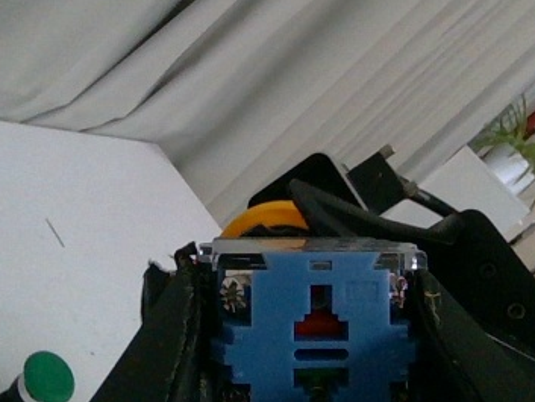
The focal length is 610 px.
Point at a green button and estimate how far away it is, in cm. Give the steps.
Location: (49, 380)
Opposite edges: (25, 378), (73, 378)
Size in the image = 73 - 25 = 48 px
Real size ≈ 3.2 cm
Depth = focal length × real size / size in the image = 610 × 3.2 / 48 = 40.7 cm
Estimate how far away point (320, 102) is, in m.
1.126
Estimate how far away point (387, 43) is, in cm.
110.3
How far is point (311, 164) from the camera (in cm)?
22.9
